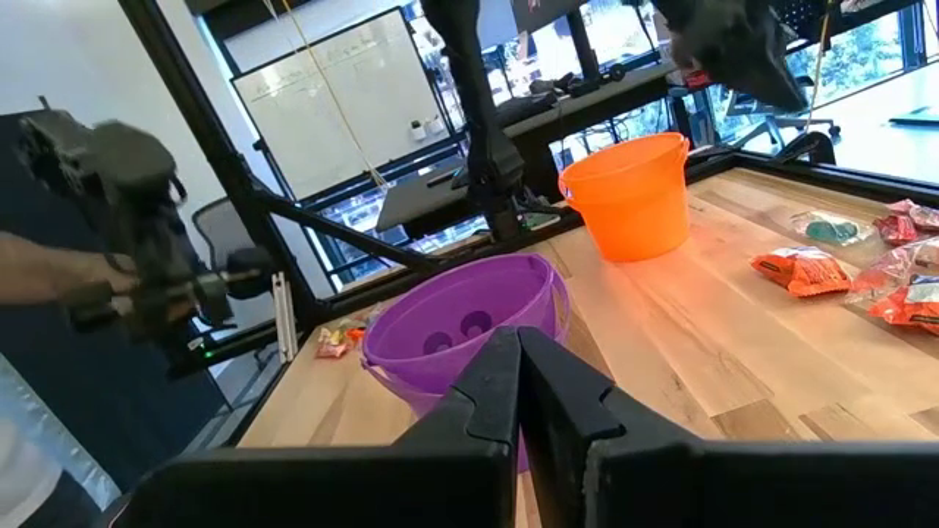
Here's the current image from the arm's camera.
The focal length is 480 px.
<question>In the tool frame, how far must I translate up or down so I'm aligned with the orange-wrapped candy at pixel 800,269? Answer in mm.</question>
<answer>Down 82mm.</answer>
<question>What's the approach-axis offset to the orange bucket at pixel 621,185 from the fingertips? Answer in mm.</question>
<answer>418mm.</answer>
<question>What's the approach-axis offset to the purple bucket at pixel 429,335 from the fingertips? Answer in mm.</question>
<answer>264mm.</answer>
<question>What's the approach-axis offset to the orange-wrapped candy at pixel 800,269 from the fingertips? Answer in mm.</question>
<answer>266mm.</answer>
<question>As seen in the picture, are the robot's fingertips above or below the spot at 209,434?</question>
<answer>Above.</answer>
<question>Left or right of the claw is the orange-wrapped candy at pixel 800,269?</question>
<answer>Right.</answer>
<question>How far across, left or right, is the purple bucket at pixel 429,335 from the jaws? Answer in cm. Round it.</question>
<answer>Left 5cm.</answer>
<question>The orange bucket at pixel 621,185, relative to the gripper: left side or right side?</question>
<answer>Right.</answer>
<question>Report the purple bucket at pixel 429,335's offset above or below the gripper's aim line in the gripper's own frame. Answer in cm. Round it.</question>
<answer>Down 14cm.</answer>
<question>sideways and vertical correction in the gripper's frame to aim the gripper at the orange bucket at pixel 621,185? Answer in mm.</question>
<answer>Right 140mm, then down 44mm.</answer>
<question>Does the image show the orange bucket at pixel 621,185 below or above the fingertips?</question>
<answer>Above.</answer>
